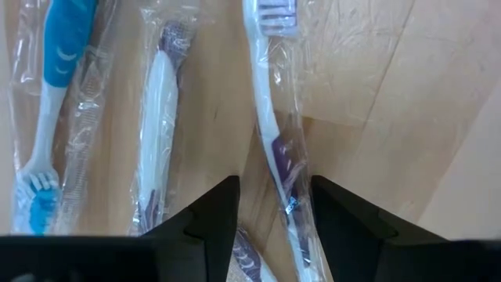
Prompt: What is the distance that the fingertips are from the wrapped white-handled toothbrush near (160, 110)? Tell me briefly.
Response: Roughly 5.5 cm.

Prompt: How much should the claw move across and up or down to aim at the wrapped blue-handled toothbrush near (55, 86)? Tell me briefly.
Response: I'd say 7.7 cm to the left and 4.3 cm up.

